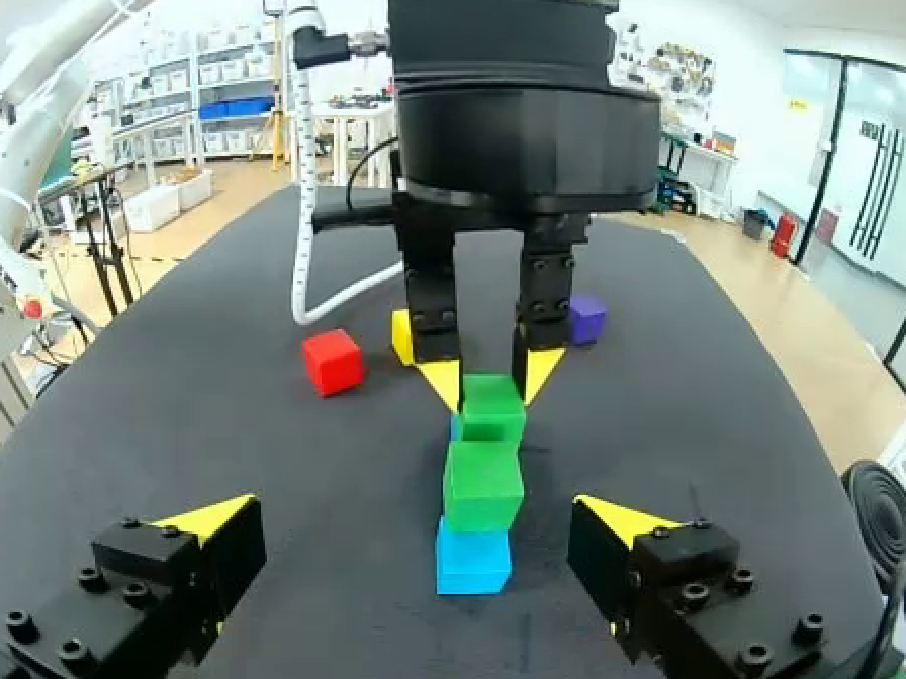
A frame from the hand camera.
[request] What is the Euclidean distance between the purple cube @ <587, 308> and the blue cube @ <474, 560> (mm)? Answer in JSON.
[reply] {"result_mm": 246}
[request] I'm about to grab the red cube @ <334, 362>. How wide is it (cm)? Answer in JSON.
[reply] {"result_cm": 3.6}
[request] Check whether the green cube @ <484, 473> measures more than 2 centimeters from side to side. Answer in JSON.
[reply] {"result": true}
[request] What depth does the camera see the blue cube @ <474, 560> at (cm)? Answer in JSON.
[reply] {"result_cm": 16.9}
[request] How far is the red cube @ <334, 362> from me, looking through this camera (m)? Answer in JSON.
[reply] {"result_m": 0.274}
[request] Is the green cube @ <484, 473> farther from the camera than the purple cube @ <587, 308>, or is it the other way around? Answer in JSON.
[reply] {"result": "purple cube"}
